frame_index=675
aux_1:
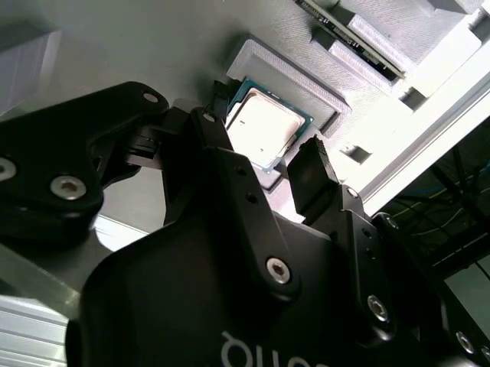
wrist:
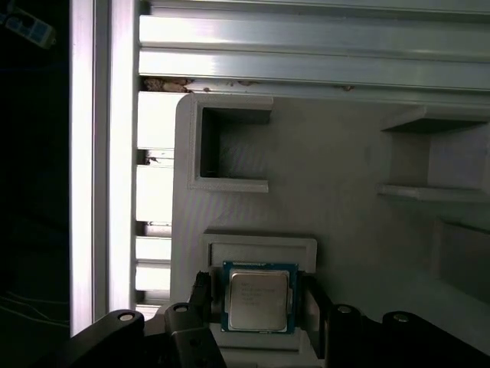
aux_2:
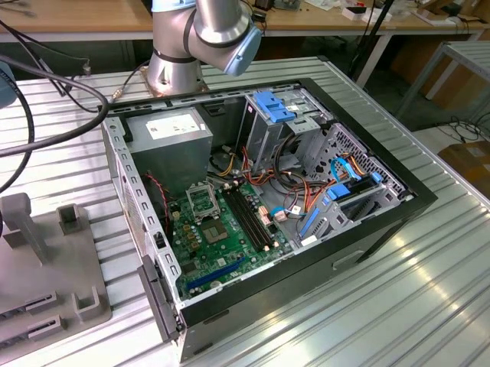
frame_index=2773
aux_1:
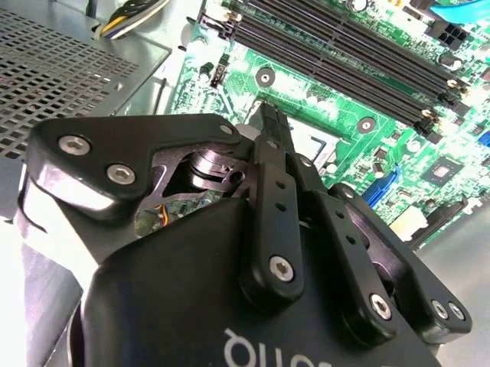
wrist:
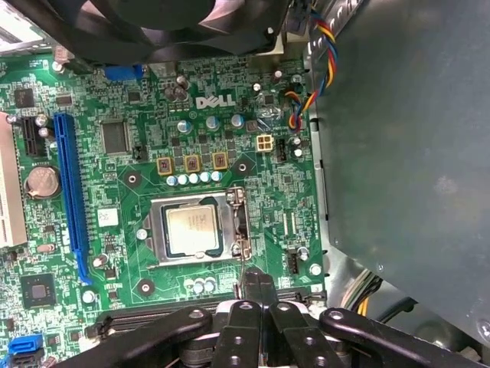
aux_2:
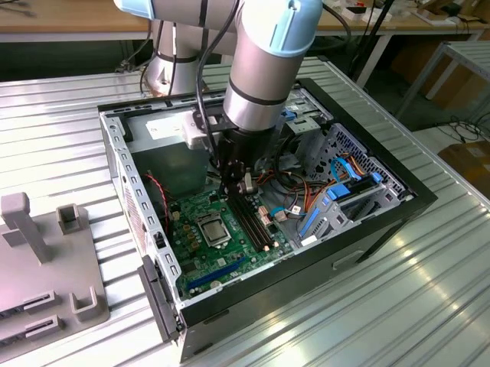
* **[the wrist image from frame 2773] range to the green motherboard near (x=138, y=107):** 203 mm
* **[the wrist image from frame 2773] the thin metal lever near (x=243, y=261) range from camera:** 207 mm
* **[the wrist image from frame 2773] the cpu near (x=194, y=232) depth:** 202 mm
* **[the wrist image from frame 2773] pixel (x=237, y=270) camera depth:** 210 mm
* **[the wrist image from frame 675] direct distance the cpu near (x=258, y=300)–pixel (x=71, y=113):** 140 mm
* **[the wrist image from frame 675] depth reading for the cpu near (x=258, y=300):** 149 mm
